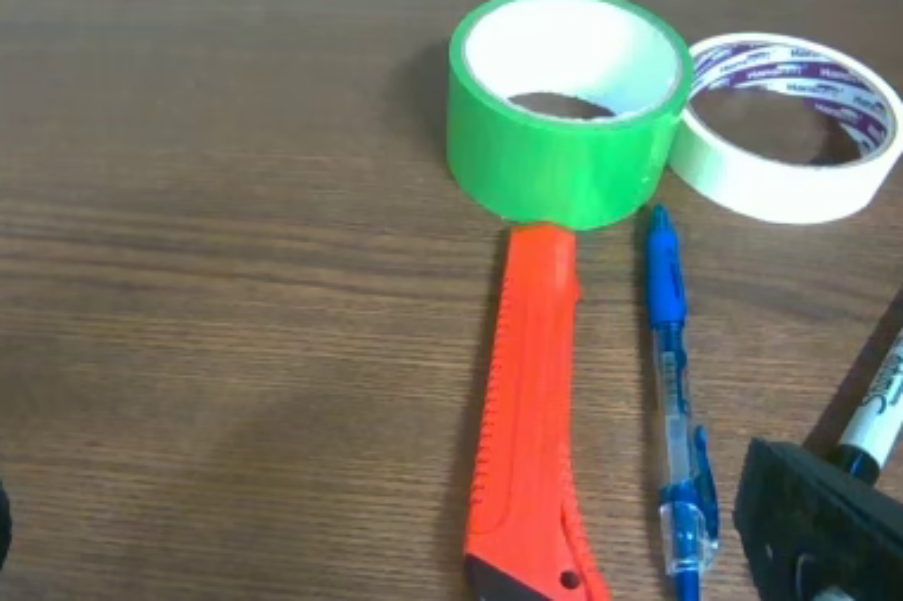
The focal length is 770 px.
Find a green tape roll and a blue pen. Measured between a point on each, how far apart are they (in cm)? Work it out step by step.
Green tape roll: pixel (566, 172), depth ≈ 27.2 cm
Blue pen: pixel (687, 492), depth ≈ 21.7 cm
Difference across the image ≈ 9.5 cm
Depth difference = 27.2 − 21.7 = 5.5 cm
Straight-line distance = √(difference across the image² + depth difference²) = √(9.5² + 5.5²) = 11.0 cm
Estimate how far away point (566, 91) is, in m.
0.346
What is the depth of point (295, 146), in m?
0.331
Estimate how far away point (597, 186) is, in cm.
27.8
